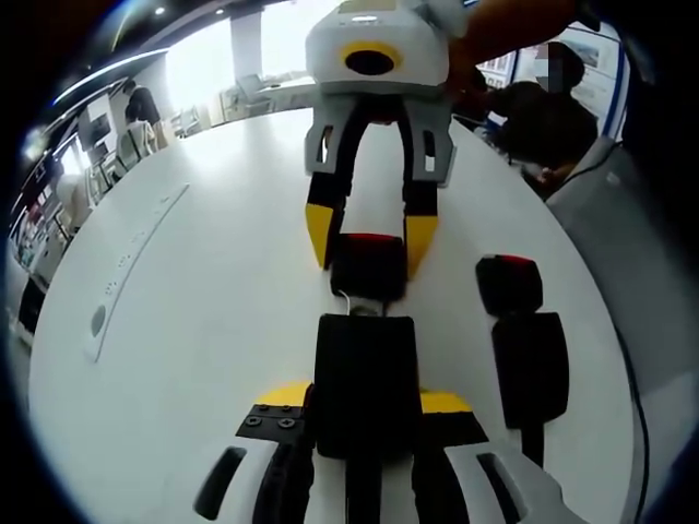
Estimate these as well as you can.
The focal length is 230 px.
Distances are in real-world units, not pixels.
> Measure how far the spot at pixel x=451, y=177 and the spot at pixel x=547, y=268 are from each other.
about 177 millimeters
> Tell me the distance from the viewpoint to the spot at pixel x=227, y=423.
about 110 millimeters
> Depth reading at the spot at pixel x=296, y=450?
about 57 millimeters
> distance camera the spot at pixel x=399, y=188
about 257 millimeters
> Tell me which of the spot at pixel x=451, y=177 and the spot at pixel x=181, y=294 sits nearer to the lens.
the spot at pixel x=181, y=294
